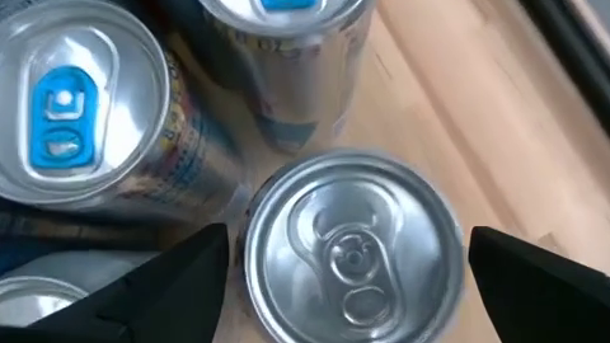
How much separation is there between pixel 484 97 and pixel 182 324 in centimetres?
26.1

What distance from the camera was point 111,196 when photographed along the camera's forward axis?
100 mm

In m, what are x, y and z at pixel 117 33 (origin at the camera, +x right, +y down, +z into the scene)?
(-0.046, -0.034, 0.102)

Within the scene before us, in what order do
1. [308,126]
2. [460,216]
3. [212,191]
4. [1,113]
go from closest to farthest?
[1,113] → [212,191] → [308,126] → [460,216]

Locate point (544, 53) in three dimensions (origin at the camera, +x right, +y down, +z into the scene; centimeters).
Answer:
(16.9, -8.3, 28.2)

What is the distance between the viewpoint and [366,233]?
103 mm

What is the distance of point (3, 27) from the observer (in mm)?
101

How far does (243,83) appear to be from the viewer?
5.63 inches

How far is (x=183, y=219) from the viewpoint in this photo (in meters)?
0.156

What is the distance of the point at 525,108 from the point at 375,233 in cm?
22.6

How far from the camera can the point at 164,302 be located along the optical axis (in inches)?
2.75

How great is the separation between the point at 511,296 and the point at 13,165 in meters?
0.115

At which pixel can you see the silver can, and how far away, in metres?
[350,257], 0.101 metres

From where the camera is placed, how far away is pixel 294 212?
10.3 centimetres

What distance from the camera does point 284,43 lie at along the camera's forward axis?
0.341ft

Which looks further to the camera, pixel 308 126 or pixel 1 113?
pixel 308 126

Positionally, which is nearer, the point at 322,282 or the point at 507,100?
the point at 322,282

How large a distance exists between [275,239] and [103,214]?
50 mm
